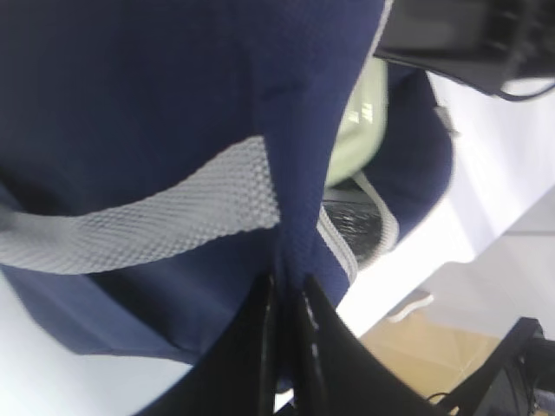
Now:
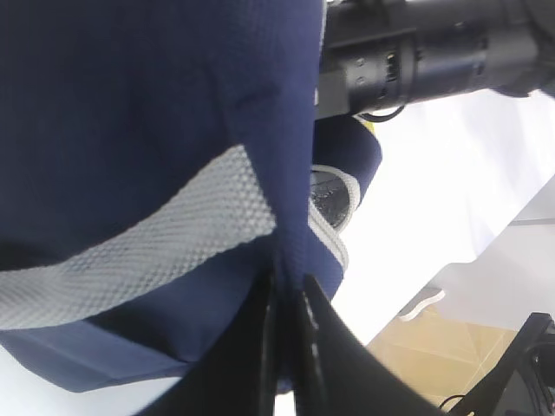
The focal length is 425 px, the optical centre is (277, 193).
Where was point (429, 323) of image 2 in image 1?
[416, 326]
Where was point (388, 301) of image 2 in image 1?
[388, 291]
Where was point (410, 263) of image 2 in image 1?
[412, 257]
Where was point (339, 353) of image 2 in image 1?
on the gripper
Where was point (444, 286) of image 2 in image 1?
[433, 291]
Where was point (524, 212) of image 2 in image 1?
[522, 222]
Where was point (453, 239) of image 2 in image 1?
[453, 238]
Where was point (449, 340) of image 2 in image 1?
[434, 344]
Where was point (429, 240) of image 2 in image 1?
[431, 237]
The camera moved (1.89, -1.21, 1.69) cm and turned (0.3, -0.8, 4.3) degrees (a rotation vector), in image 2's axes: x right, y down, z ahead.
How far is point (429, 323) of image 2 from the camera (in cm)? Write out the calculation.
Match in image 1: (416, 326)
Lens distortion: small
Without the rotation = (416, 326) rotated by (-0.3, 0.8, -4.3) degrees = (433, 318)
Parallax in y = 318 - 323 = -5 px, too small to triangulate
Depth by eye ≈ 162.8 cm
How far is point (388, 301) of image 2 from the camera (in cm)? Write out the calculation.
Match in image 1: (388, 291)
Lens distortion: small
Without the rotation = (388, 291) rotated by (-0.3, 0.8, -4.3) degrees = (402, 285)
Parallax in y = 285 - 301 = -16 px
Pixels from centre = 285 - 193 = 92 px
Depth = (focal length * move down - pixels from centre * move ahead) / parallax = (425 * (-1.21) - 92 * 1.69) / (-16) = (-514.25 - 155.48) / (-16) = -669.73 / (-16) = 41.9 cm
